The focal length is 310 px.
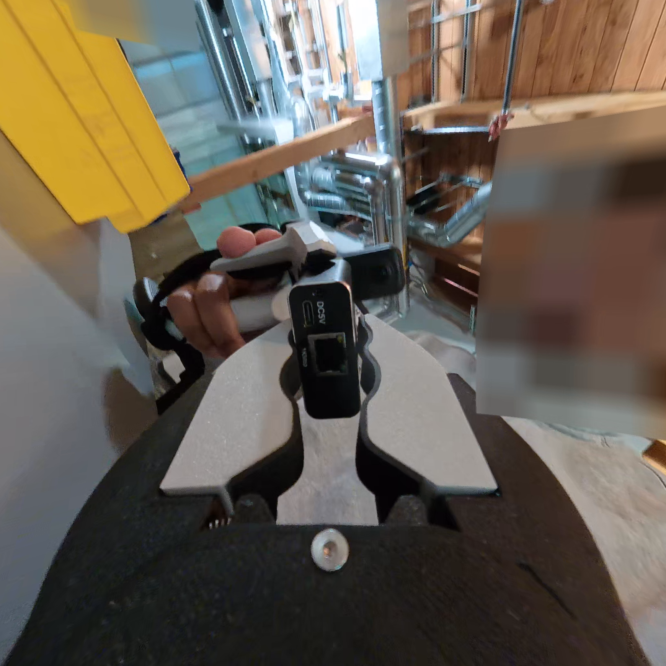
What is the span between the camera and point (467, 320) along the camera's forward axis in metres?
3.246

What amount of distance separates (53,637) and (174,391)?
20.2 cm

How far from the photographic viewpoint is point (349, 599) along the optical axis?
0.044 m

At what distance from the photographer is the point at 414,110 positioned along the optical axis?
2896mm

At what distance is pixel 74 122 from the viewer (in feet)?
0.797

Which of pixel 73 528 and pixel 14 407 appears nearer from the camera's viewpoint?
pixel 73 528

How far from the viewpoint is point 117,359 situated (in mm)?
201

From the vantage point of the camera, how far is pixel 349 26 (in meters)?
2.527

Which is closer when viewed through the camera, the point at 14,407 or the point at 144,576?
the point at 144,576

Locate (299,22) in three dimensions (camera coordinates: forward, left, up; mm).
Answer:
(3649, 383, 3576)

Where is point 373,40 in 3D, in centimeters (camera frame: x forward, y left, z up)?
(223.5, -29.4, 207.1)

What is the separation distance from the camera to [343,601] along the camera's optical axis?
4.3 centimetres

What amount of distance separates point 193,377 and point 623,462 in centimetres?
36.6

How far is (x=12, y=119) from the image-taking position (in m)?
0.230

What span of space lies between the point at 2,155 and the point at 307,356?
26.5 cm

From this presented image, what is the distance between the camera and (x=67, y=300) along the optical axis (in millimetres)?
181

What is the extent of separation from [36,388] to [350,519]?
19.7 centimetres

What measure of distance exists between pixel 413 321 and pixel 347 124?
209.5cm

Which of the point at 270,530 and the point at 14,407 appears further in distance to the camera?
the point at 14,407

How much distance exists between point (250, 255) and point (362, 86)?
3.601 m

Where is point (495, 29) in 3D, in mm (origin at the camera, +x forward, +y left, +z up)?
(2317, -1205, 2234)
